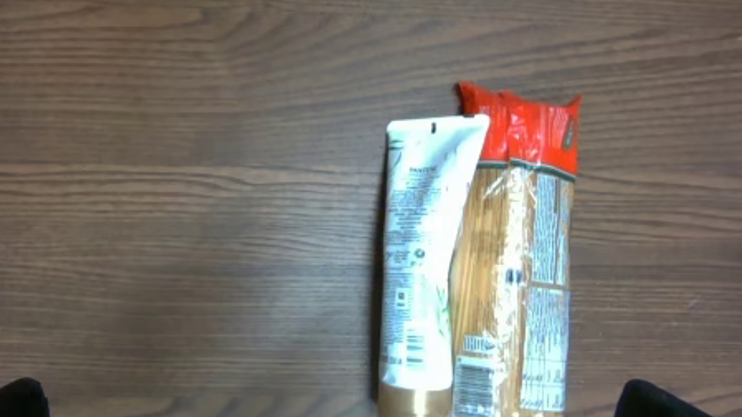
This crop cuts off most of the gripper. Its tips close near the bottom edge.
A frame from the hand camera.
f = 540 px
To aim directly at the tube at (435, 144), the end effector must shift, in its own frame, down.
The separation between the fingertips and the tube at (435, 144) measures 301 mm.
